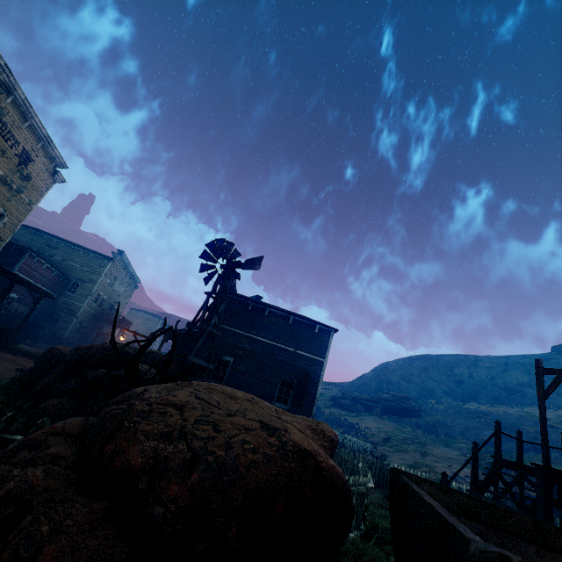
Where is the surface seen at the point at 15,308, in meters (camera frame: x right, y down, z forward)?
(-24.31, 2.53, 25.72)

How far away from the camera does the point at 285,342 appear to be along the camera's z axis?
17.7 m

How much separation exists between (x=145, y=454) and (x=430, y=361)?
268 feet

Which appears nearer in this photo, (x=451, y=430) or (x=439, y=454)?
(x=439, y=454)

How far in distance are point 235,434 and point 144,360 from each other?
6863 millimetres

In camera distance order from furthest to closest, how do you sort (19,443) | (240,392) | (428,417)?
(428,417)
(240,392)
(19,443)

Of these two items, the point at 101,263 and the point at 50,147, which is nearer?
the point at 50,147

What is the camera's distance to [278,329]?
1800cm

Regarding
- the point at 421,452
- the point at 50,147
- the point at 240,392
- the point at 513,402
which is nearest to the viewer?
the point at 240,392

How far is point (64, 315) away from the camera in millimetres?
31156

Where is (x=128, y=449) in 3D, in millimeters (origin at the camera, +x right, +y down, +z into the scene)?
(-705, 778, 1300)

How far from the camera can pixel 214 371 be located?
16.8 m

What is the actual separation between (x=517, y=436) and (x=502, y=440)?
37913mm

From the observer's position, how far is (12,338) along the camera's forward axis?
1772cm

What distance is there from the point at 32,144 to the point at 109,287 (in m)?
21.7

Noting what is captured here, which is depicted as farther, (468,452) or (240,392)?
(468,452)

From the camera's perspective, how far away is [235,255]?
14.8 meters

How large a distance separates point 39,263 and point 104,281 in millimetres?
8042

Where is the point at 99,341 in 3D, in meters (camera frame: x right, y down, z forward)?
(-26.42, 8.76, 40.94)

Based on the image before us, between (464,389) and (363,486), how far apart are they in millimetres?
67918

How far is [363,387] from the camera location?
65.8m

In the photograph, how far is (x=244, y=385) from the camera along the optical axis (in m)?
16.5

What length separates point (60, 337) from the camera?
30.4 metres
